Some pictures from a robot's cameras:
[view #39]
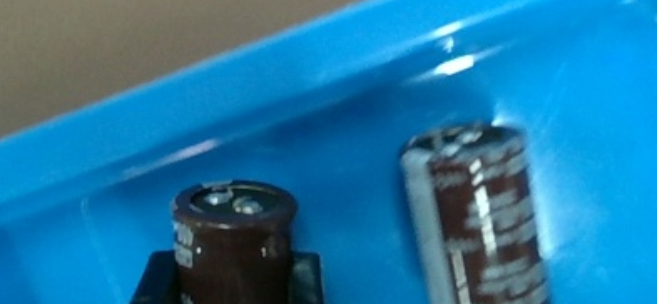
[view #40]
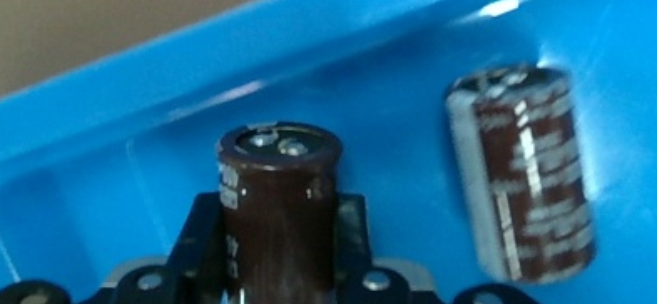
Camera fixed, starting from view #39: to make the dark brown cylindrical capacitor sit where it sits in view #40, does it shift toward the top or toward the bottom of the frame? toward the top
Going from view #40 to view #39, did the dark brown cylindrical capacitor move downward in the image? yes
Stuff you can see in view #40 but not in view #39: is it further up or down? down
